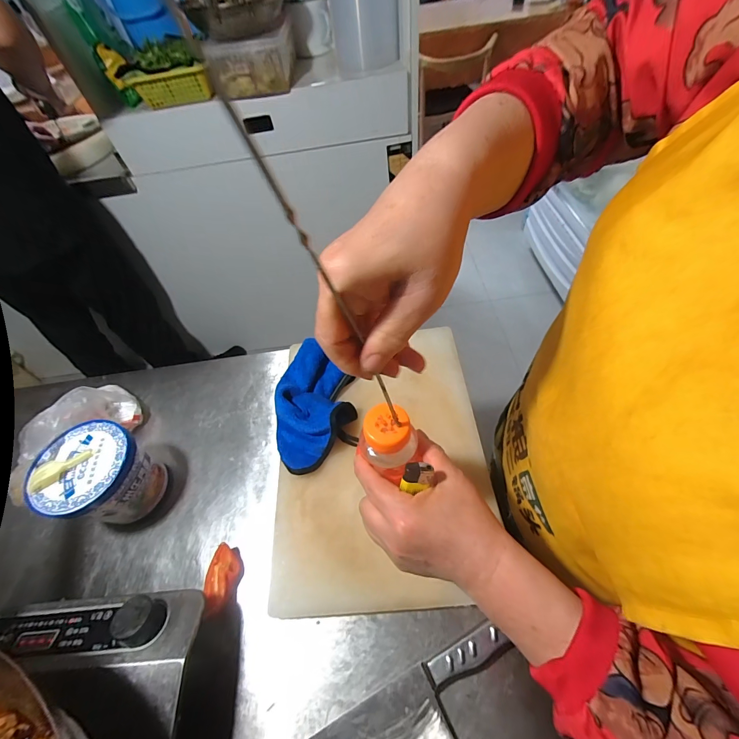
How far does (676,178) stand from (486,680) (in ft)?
1.472

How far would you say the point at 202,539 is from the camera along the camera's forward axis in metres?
0.453

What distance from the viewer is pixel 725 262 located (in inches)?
6.15

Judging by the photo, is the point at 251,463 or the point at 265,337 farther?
the point at 265,337

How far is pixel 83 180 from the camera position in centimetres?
100.2

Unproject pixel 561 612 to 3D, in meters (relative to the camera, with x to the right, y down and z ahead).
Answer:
(0.127, 0.161, 0.228)

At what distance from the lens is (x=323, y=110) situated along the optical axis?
3.152ft

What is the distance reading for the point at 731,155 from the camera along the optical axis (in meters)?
0.152

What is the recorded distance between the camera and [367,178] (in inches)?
45.37

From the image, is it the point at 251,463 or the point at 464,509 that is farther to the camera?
the point at 251,463

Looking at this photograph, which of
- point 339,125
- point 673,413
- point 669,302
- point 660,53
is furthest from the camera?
point 339,125

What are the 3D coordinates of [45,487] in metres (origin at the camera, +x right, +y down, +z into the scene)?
(-0.372, 0.136, 0.395)

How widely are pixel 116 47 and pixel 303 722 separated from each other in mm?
1466

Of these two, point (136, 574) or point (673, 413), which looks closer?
point (673, 413)

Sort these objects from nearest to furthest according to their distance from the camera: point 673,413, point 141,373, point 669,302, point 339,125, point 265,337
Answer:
point 673,413
point 669,302
point 141,373
point 339,125
point 265,337

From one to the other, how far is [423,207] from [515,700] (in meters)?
0.455

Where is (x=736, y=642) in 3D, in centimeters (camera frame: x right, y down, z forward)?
(13.4, 10.0, 12.6)

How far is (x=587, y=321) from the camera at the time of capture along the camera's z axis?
20.6 centimetres

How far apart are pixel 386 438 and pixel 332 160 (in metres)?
1.042

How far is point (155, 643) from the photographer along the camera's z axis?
33.1 centimetres

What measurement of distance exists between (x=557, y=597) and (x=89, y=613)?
1.471 ft

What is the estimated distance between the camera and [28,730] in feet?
0.916

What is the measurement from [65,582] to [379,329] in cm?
55.3
